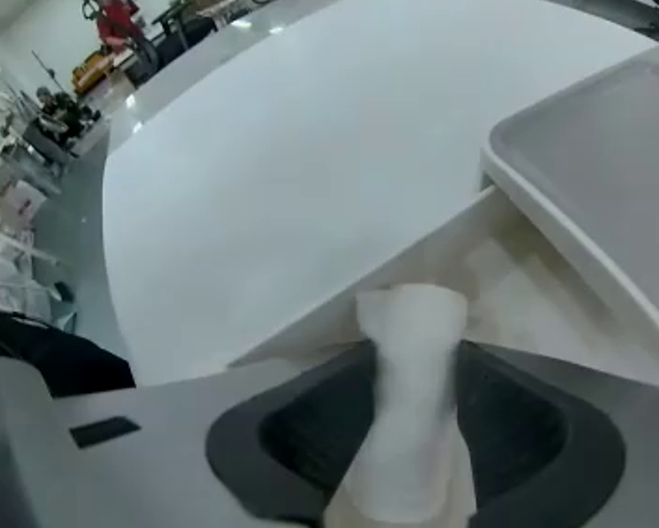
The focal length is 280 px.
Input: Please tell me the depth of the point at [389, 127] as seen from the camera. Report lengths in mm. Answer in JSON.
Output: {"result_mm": 230}
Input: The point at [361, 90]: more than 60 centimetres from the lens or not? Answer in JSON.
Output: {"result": false}
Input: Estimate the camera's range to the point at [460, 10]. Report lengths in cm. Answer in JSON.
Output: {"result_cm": 28.0}
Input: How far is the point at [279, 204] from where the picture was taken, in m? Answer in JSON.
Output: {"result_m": 0.239}
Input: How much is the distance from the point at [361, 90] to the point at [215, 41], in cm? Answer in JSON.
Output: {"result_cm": 45.5}
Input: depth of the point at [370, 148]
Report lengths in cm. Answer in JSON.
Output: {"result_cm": 22.8}
